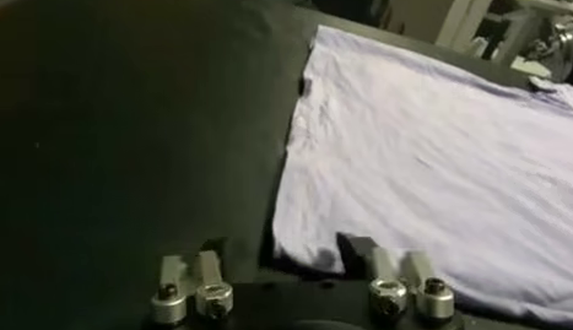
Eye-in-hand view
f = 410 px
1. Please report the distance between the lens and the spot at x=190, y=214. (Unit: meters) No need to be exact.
Its depth is about 0.25m.
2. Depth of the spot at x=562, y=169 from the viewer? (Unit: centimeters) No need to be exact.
Around 39cm.
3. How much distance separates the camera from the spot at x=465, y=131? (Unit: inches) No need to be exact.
Maybe 16in.
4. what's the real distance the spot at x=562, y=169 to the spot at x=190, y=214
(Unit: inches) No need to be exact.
Around 14in.
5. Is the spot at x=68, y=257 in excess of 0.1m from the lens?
yep
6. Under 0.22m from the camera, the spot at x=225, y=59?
nope
